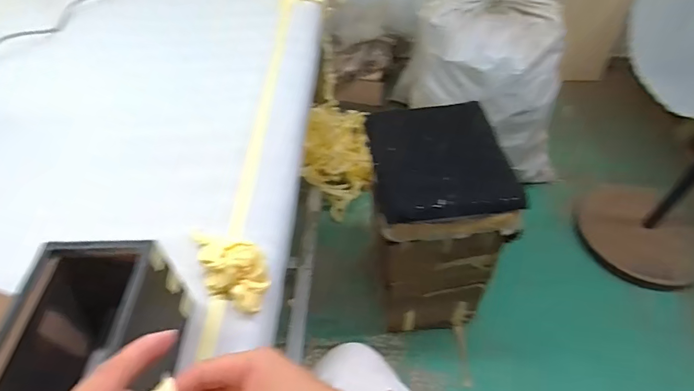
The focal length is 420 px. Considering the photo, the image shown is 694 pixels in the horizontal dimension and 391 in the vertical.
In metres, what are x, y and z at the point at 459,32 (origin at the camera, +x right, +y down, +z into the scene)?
(0.342, -0.497, 1.278)

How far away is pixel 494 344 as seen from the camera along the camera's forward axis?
114.5 cm

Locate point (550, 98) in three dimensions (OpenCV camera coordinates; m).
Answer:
(0.629, -0.300, 1.293)

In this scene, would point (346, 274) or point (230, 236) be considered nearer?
point (230, 236)

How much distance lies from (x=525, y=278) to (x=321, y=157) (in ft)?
2.806

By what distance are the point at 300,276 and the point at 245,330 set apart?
0.713 meters

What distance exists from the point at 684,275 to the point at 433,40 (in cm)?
107.8

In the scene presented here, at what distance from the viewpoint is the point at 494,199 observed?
0.793m

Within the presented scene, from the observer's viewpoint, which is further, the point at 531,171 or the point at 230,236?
the point at 531,171

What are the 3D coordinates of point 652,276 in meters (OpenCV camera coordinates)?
(1.003, 0.265, 1.371)

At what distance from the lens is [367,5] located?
1660 millimetres

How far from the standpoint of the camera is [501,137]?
129.9 cm

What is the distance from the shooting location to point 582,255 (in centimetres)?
139.9

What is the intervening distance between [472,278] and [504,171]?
326mm

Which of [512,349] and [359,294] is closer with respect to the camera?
[512,349]

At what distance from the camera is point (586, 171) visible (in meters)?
1.908

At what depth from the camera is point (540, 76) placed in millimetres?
1232

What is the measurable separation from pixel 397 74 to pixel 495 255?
1.188m

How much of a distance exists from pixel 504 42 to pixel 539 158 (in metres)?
0.474

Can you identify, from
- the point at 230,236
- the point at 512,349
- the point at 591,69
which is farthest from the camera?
the point at 591,69

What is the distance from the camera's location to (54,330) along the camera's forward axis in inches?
16.03

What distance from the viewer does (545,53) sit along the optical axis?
1.202 meters

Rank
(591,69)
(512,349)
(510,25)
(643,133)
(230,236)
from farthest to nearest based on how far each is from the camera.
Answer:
(591,69) > (643,133) > (510,25) > (512,349) > (230,236)
